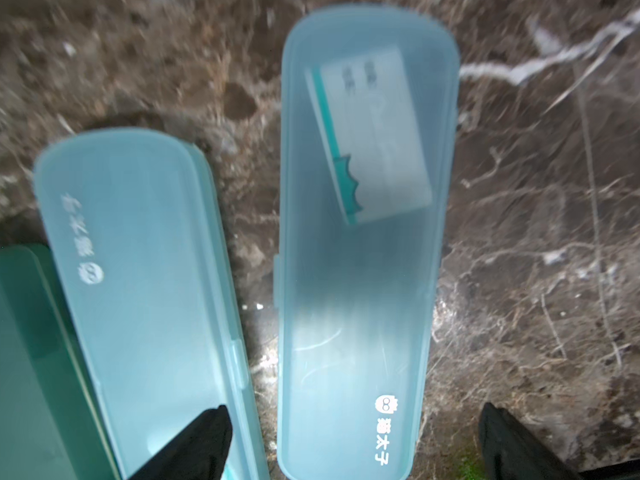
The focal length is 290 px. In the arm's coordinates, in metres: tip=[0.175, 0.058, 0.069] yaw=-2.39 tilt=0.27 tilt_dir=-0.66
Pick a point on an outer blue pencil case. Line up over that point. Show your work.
Outer blue pencil case: at (362, 281)
Spot straight below the gripper: (357, 336)
Error right in the image ≈ 0.003 m
Error up in the image ≈ 0.028 m
Image right, in the arm's axes = (cos(yaw), sin(yaw)) = (cos(-2.39), sin(-2.39)) = (-0.731, -0.683)
Image up, in the arm's axes = (-sin(yaw), cos(yaw)) = (0.683, -0.731)
Move = error right × image right + error up × image up = 0.003 × (-0.731, -0.683) + 0.028 × (0.683, -0.731) = (0.017, -0.023) m
New position = tip + move = (0.175, 0.058) + (0.017, -0.023) = (0.192, 0.035) m
Length of the move = √(0.017² + (-0.023)²) = 0.029 m
Lined up before the move (within 0.02 m)? 0.029 ≥ 0.02, so no
